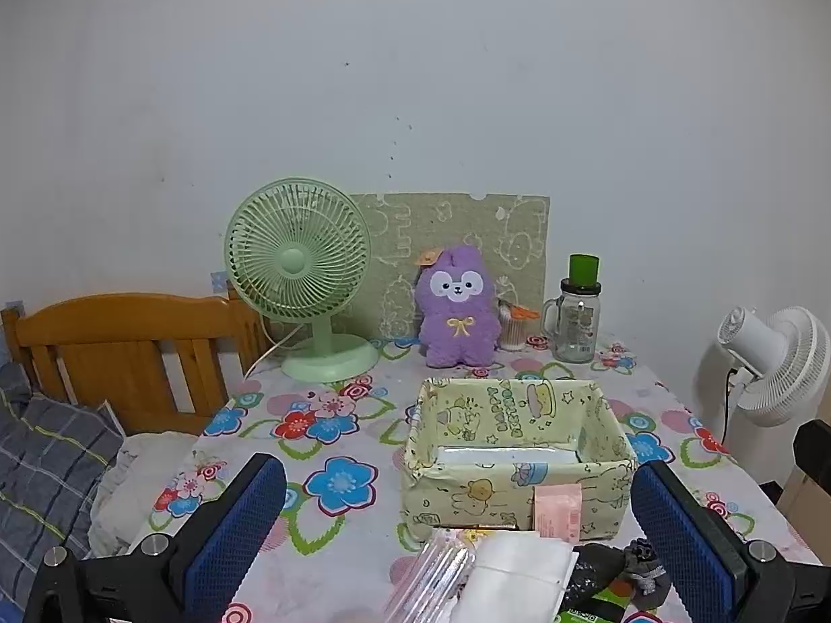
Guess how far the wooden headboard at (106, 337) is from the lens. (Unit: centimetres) Roughly 71.3 cm from the viewpoint.
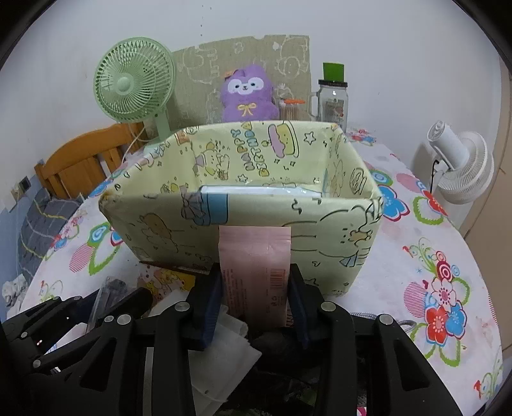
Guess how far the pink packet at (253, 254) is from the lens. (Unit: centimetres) Roughly 9.8 cm from the viewpoint.
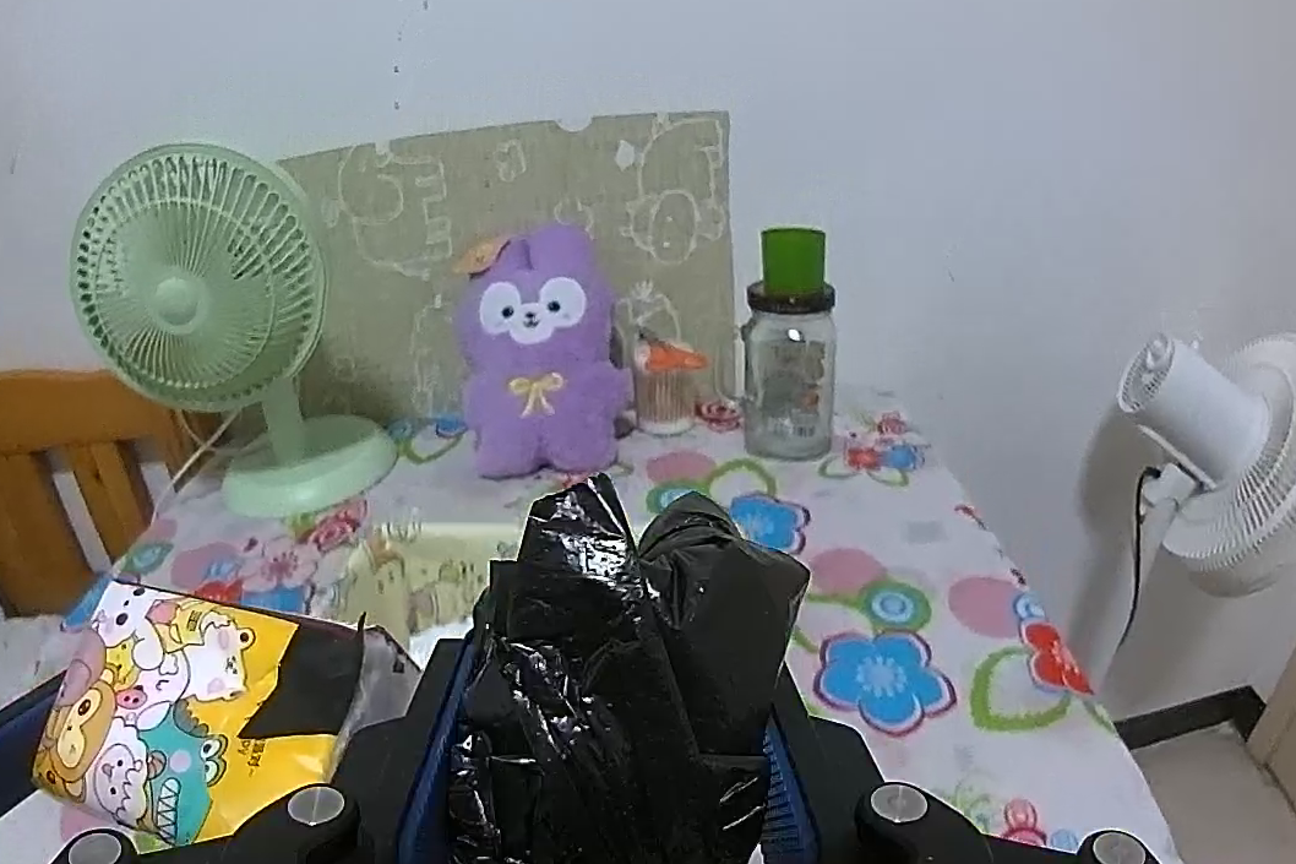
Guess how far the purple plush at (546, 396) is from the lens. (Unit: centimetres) Roughly 59.7 cm from the viewpoint.
